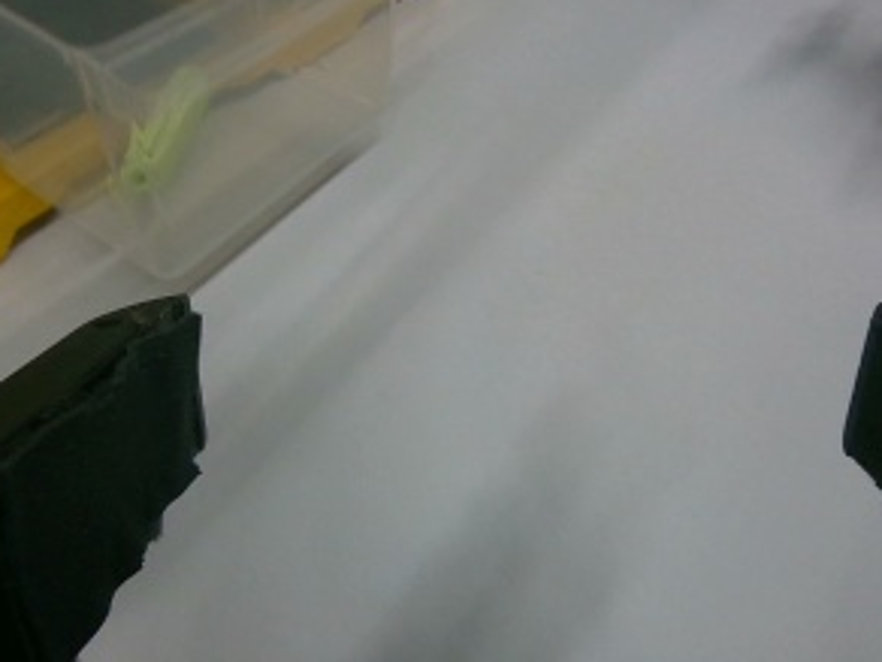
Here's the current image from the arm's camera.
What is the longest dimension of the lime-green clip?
4 centimeters
